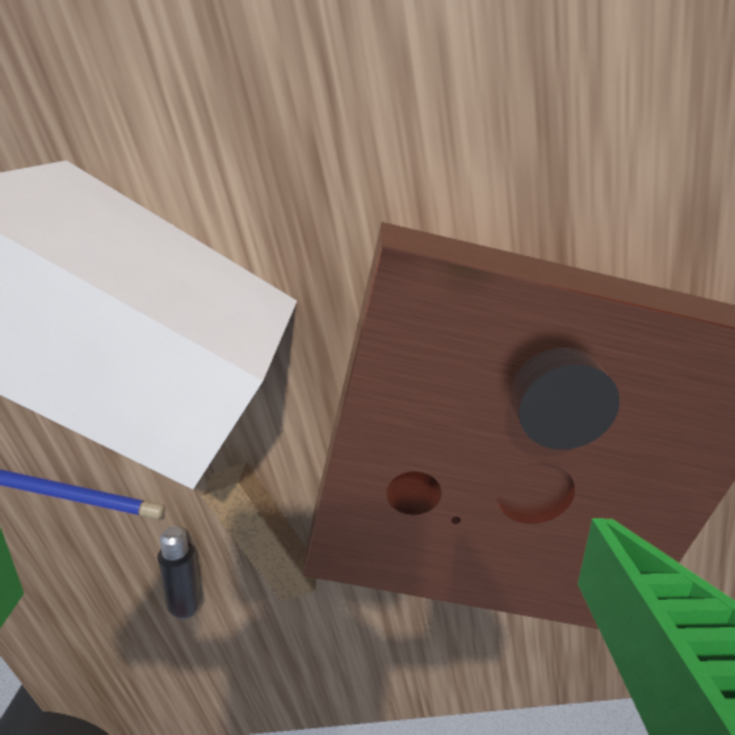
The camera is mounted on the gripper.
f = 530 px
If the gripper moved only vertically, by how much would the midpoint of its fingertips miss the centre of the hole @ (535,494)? 100 mm
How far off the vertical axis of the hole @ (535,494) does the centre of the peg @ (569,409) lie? 47 mm
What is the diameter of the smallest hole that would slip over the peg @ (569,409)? 33 mm
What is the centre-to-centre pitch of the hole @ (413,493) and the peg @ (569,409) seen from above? 69 mm
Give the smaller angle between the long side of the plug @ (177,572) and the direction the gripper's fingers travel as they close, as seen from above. 88°
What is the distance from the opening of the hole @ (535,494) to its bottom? 5 mm
